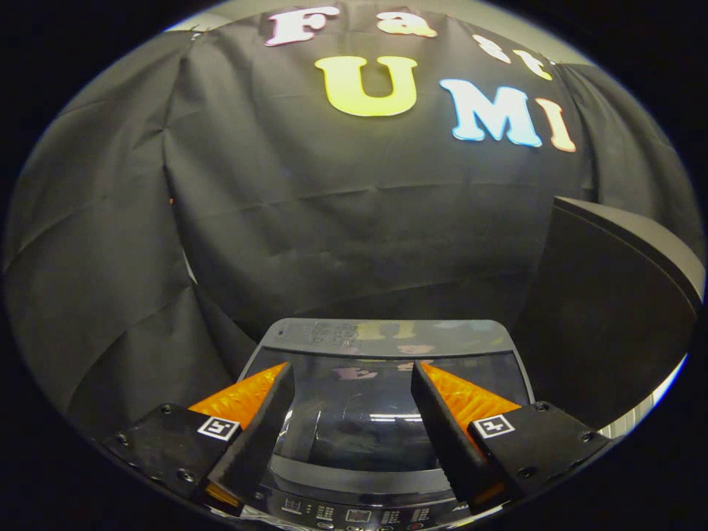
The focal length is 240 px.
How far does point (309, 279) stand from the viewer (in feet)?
2.252

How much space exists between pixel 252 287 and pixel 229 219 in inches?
9.20

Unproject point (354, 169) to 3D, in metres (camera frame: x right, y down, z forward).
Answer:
(0.000, -0.306, 0.610)

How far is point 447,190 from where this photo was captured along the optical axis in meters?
0.663

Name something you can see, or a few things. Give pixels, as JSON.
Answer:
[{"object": "tall dark curved panel", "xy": [616, 317]}, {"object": "control panel", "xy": [358, 514]}, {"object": "small top-loading washing machine", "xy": [387, 335]}]

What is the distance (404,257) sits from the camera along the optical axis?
72.2cm

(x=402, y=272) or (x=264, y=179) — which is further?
(x=402, y=272)

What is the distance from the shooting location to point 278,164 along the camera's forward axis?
0.553 metres

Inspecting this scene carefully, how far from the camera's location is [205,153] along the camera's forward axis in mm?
468

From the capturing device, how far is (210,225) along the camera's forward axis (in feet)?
1.780

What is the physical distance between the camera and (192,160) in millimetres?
461

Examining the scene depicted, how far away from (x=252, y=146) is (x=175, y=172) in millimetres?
231

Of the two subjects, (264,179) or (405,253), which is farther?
(405,253)

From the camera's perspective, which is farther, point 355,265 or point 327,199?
point 355,265

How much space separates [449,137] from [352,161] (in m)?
0.330

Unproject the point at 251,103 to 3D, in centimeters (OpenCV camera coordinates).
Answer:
(-28.7, -51.7, 45.4)

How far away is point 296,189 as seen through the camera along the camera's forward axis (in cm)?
59.3

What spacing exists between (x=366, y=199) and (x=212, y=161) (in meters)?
0.454
